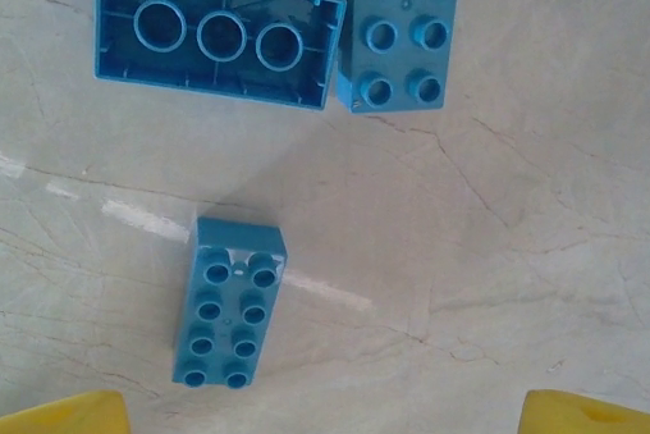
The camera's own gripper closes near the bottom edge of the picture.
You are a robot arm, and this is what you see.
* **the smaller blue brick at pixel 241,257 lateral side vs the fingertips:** left
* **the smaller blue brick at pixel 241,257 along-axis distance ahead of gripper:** 8.3 centimetres
